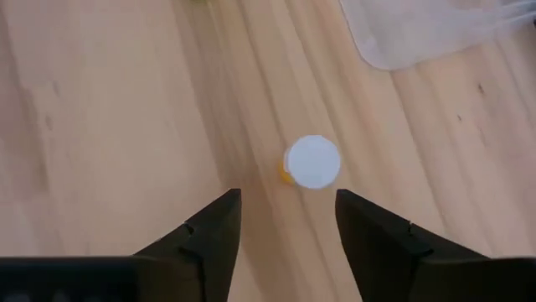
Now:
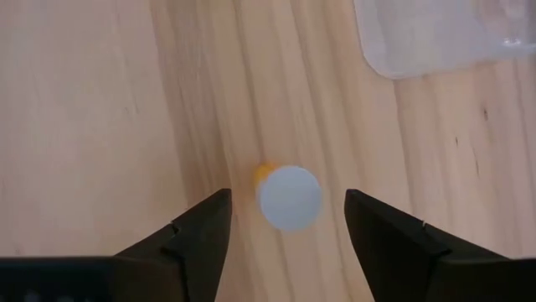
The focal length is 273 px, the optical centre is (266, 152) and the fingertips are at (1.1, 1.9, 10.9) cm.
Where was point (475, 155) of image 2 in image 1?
[479, 130]
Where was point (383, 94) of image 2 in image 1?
[382, 84]
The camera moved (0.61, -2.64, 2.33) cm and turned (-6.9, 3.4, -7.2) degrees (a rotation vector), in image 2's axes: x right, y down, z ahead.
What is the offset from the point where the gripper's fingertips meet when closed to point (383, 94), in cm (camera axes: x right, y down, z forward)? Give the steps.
In image 1: (382, 84)
Lens distortion: small
Without the rotation = (382, 84) rotated by (6.9, -3.4, 7.2) degrees = (377, 65)
Shift in y = 65 - 94 = -29 px
Pixels from centre = 65 - 152 = -87 px
Depth = (focal length × move down - pixels from centre × move ahead) / shift = (273 × (-2.64) - (-87) × 2.33) / (-29) = (-720.72 - (-202.71)) / (-29) = -518.01 / (-29) = 17.9 cm
Right of the camera = (x - centre x) × depth / focal length = (383 - 266) × 17.9 / 273 = 7.7 cm
Down from the camera = (y - centre y) × depth / focal length = (94 - 152) × 17.9 / 273 = -3.8 cm
Offset = (right, down, depth) - fingertips = (7.7, -3.8, 17.9) - (1.1, 1.9, 10.9) = (6.6, -5.7, 7.0) cm
Between the fingers? no
